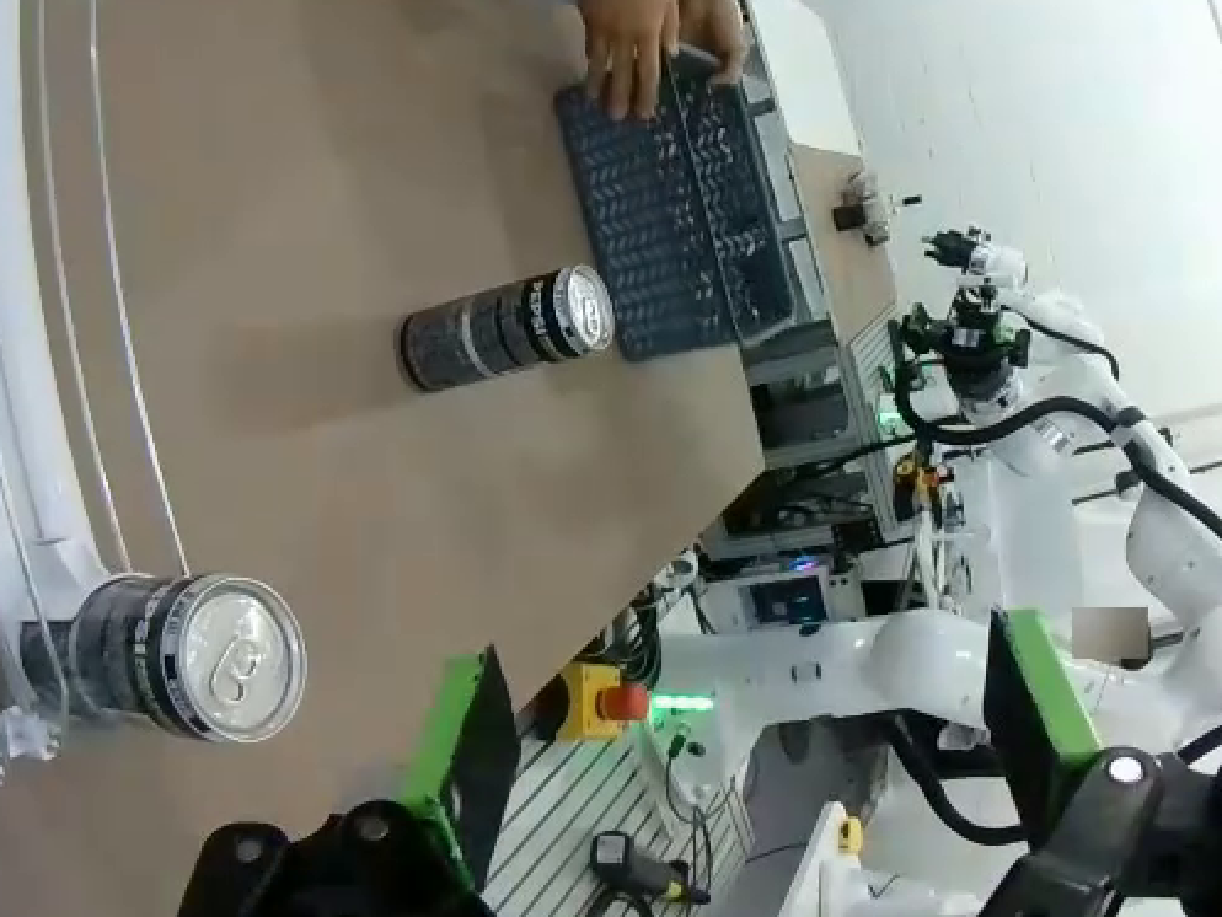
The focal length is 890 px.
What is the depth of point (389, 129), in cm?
59.1
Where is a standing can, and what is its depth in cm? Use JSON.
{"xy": [500, 328], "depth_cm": 53.8}
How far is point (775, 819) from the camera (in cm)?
350.8
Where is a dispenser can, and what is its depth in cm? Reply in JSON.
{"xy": [170, 655], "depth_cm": 22.9}
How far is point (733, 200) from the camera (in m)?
0.798
